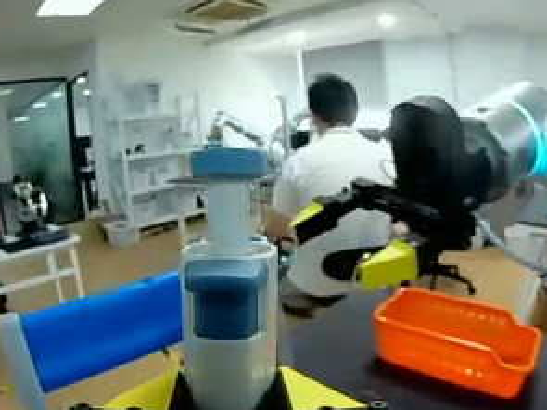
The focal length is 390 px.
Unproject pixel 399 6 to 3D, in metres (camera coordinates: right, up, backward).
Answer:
(1.439, 2.180, -3.809)

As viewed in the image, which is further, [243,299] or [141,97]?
[141,97]

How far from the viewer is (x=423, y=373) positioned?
596 mm

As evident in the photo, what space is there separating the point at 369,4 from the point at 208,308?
4455 mm

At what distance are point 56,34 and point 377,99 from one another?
451.7cm

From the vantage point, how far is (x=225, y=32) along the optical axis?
5.05 meters

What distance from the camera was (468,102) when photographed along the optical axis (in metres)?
4.75

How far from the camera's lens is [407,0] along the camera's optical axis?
362.5 cm

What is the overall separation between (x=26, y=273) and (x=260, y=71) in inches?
182.01

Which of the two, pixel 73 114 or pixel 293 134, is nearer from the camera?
pixel 293 134

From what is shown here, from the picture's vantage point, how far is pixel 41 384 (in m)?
0.26

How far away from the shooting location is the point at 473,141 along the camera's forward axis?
12.98 inches

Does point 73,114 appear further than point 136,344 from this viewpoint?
Yes

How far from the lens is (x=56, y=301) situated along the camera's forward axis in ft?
8.68

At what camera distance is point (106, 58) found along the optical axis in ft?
14.47

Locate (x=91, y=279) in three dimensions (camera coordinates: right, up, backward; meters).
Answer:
(-1.571, -0.643, -3.127)

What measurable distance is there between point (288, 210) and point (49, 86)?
5.13 m

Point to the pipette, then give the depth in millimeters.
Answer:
(227,299), 85 millimeters
